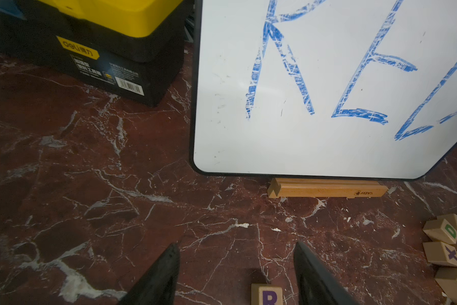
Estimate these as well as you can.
My hand camera: how far up or down to the whiteboard at (335, 88) from my aim? Reply in plain English. -> 6.2 cm up in the wrist view.
is it lined up with the wooden stand at (284, 186) within 5 cm or not
Return a boolean. -> False
Do we move right or left to line up with the whiteboard at (335, 88)? Reply in plain English. -> Confirmed: right.
